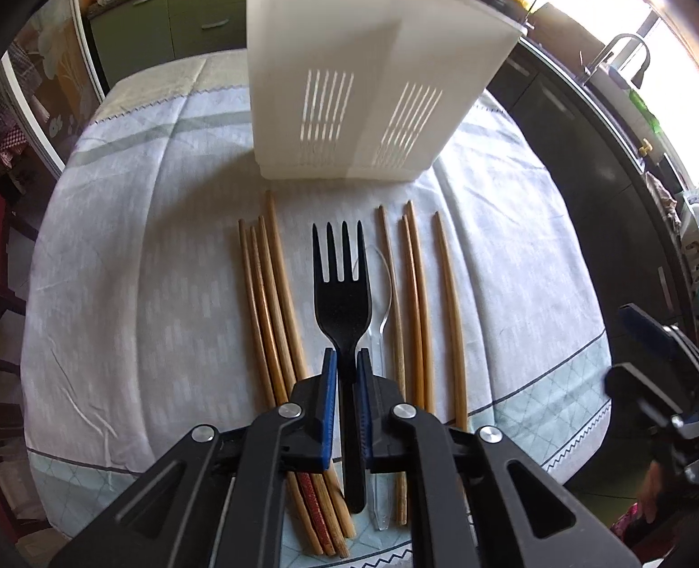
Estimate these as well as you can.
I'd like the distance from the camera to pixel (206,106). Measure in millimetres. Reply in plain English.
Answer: 209 millimetres from the camera.
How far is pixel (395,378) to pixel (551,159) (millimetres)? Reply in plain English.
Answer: About 843 millimetres.
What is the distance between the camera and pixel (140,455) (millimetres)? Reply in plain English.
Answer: Somewhere near 112 millimetres.
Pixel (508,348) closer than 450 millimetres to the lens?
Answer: Yes
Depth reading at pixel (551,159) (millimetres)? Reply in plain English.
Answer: Approximately 605 millimetres.
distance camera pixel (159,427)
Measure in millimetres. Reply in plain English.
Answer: That's 123 millimetres.
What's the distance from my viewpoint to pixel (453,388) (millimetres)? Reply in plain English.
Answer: About 170 millimetres from the camera.
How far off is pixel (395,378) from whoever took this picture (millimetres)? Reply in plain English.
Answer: It's 164 millimetres away.
